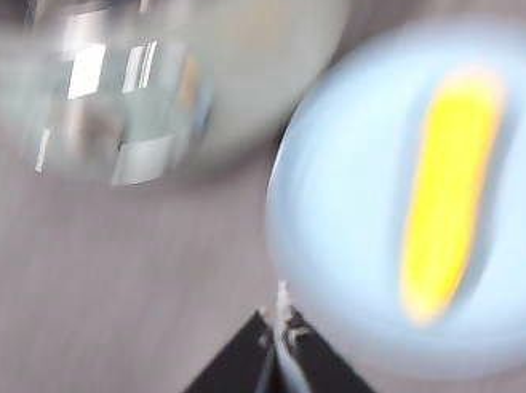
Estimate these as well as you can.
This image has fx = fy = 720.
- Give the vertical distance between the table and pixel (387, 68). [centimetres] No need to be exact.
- About 2 cm
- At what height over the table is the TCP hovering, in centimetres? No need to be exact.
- About 25 cm
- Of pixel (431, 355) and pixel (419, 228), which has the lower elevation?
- Pixel (431, 355)
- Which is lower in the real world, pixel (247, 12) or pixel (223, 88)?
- Pixel (223, 88)
